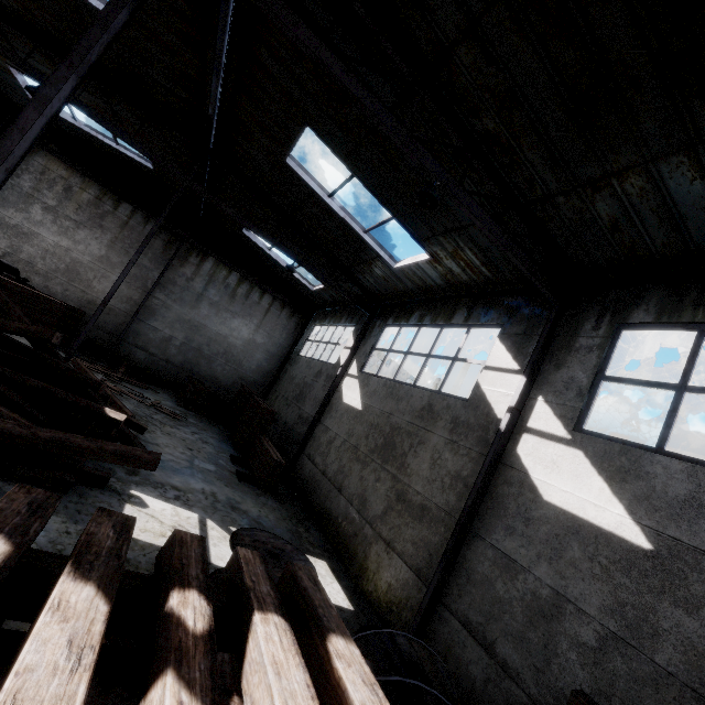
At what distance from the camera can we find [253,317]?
798 inches

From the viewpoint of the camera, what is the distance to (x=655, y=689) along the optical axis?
3.81m

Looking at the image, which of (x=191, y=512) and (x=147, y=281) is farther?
(x=147, y=281)

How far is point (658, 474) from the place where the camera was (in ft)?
15.4

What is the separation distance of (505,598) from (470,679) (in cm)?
124

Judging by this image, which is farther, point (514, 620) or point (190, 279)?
point (190, 279)

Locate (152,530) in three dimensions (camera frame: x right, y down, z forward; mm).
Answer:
(-3434, 3056, 6055)

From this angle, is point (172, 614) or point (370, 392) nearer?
point (172, 614)

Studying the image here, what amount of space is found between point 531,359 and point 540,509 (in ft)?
8.99

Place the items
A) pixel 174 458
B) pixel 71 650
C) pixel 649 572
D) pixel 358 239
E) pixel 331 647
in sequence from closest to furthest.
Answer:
pixel 71 650
pixel 331 647
pixel 649 572
pixel 174 458
pixel 358 239

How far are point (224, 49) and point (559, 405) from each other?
961cm

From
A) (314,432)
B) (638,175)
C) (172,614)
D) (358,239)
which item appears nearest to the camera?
(172,614)

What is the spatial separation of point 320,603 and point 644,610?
13.8 feet

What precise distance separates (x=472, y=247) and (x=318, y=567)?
8116 mm

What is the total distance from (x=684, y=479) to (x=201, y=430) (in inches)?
551

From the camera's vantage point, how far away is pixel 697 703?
3.55 metres

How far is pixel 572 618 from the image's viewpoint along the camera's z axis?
4.66 metres

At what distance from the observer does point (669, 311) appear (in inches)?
220

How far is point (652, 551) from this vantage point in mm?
4367

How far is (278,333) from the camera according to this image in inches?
824

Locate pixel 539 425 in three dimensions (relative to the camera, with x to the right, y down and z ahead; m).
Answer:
(3.38, 1.33, 6.38)

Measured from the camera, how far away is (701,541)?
409cm

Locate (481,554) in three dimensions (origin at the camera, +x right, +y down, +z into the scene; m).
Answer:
(2.22, 3.46, 6.04)
